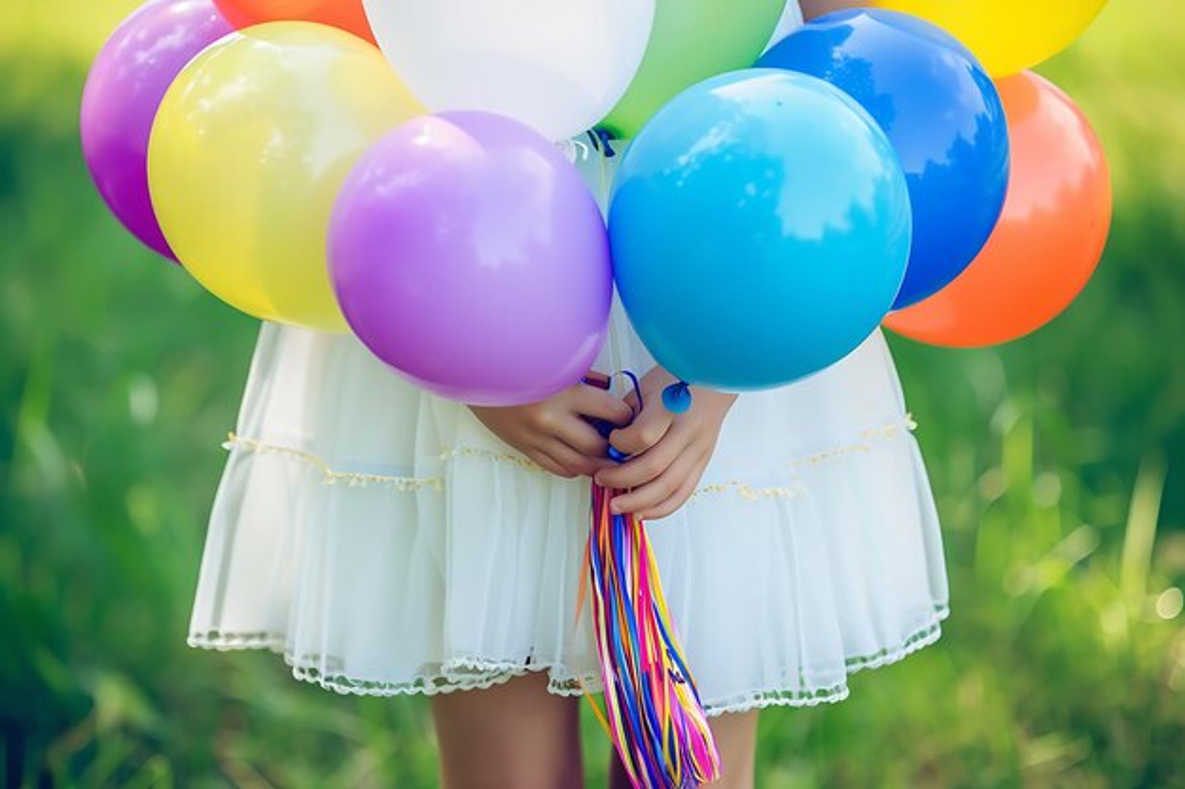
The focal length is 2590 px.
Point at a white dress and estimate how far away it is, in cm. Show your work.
Pixel: (508, 536)
Opposite edges: (212, 525), (939, 547)
Span in pixels = √((939 − 212)² + (547 − 525)²) = 727 px
True span ≈ 55.9 cm
Depth = focal length × true span ÷ span in pixels = 2590 × 55.9 ÷ 727 = 199.1 cm
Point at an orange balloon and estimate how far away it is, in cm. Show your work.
Pixel: (1028, 229)
Opposite edges: (973, 347), (1079, 110)
Span in pixels = √((1079 − 973)² + (347 − 110)²) = 260 px
True span ≈ 19.7 cm
Depth = focal length × true span ÷ span in pixels = 2590 × 19.7 ÷ 260 = 196.2 cm
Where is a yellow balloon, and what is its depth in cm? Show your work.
Pixel: (269, 163)
Opposite edges: (231, 303), (307, 23)
Span in pixels = √((307 − 231)² + (303 − 23)²) = 290 px
True span ≈ 19.8 cm
Depth = focal length × true span ÷ span in pixels = 2590 × 19.8 ÷ 290 = 176.8 cm
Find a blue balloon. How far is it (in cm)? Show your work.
Pixel: (758, 229)
Opposite edges: (708, 385), (807, 78)
Span in pixels = √((807 − 708)² + (385 − 78)²) = 323 px
True span ≈ 20.4 cm
Depth = focal length × true span ÷ span in pixels = 2590 × 20.4 ÷ 323 = 163.6 cm
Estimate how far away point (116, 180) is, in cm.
195.5
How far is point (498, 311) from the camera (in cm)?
163.9
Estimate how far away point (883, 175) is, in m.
1.64
